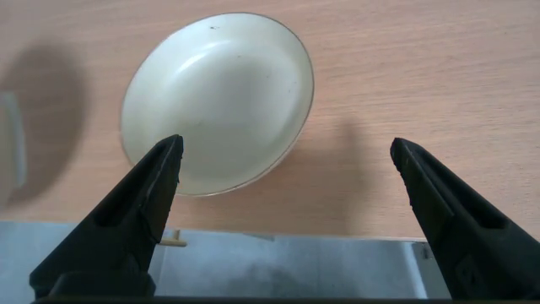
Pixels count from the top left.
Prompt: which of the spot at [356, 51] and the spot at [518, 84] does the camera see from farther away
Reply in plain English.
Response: From the camera's viewpoint, the farther of the spot at [356, 51] and the spot at [518, 84] is the spot at [356, 51].

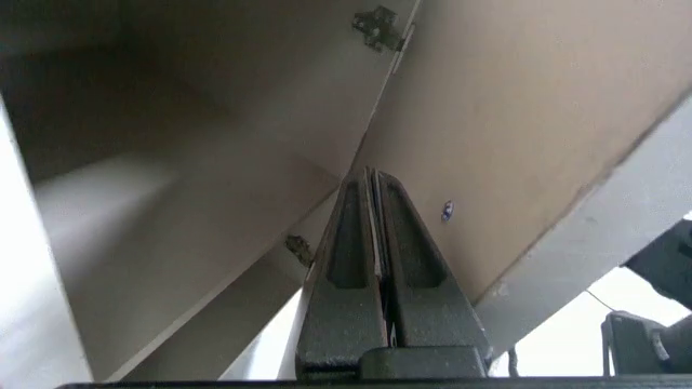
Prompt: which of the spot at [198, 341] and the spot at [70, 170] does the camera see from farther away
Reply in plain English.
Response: From the camera's viewpoint, the farther of the spot at [198, 341] and the spot at [70, 170] is the spot at [198, 341].

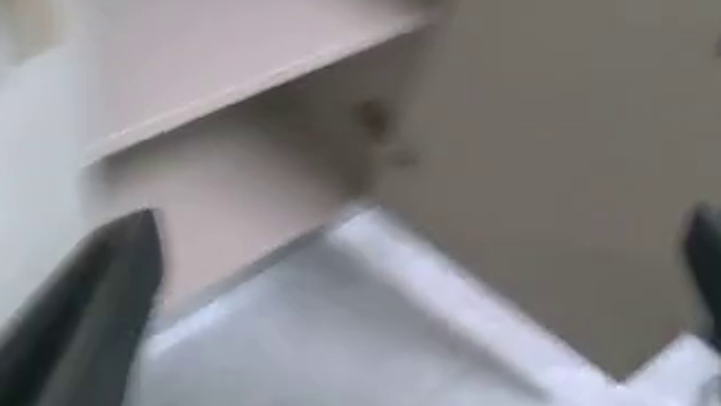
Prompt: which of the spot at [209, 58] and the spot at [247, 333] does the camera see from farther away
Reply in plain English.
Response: From the camera's viewpoint, the farther of the spot at [209, 58] and the spot at [247, 333] is the spot at [247, 333].

